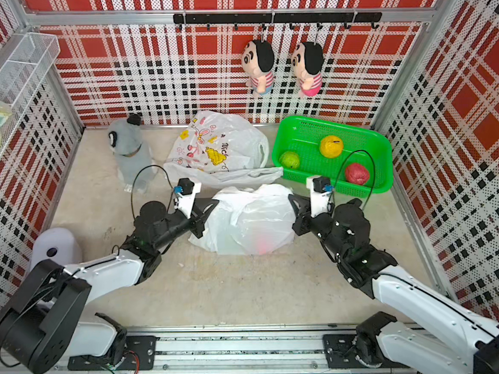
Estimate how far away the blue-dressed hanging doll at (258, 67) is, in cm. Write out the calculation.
True size ≈ 16.0 cm
Edge pixels: (258, 40), (258, 94)
Apparent size = 94 - 40 = 54 px
Focal length ≈ 310 px
Depth = focal length × true size / apparent size = 310 × 16.0 / 54 = 91.9 cm
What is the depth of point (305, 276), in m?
0.871
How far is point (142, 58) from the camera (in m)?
1.049
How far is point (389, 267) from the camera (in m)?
0.591
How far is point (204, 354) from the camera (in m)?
0.761
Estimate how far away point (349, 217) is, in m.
0.619
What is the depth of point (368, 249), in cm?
65.6
